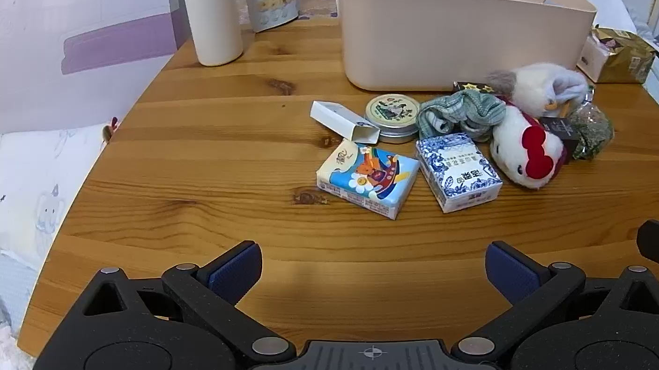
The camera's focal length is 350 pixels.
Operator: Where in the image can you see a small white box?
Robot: (344, 121)
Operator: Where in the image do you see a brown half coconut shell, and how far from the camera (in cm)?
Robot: The camera can't see the brown half coconut shell from here.
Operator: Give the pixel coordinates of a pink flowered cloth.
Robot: I can't tell, because I don't see any pink flowered cloth.
